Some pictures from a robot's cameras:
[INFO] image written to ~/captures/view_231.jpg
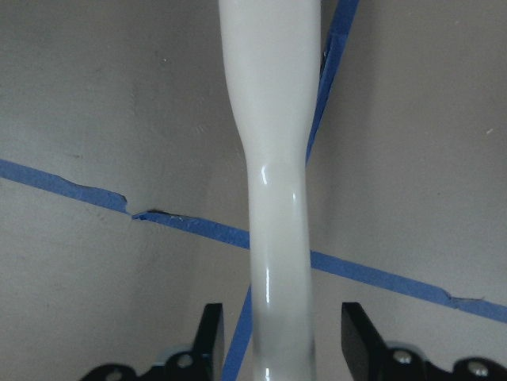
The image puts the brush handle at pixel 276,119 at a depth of 0.140 metres.
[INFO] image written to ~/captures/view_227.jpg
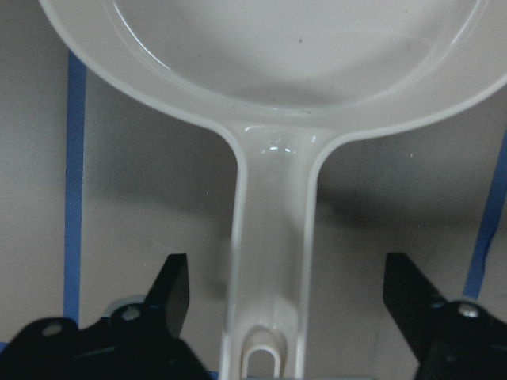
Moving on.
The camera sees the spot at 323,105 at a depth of 0.186 metres.
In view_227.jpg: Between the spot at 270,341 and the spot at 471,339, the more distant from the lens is the spot at 270,341.
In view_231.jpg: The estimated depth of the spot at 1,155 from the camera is 0.199 metres.
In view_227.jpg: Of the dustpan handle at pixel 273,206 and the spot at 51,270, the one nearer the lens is the dustpan handle at pixel 273,206.
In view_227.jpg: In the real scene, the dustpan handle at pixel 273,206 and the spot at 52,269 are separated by 0.150 metres, point to point.
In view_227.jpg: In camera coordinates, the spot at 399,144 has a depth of 0.206 metres.
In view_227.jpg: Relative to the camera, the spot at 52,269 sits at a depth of 0.219 metres.
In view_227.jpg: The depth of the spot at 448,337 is 0.094 metres.
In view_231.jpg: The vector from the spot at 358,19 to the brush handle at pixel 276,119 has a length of 0.085 metres.
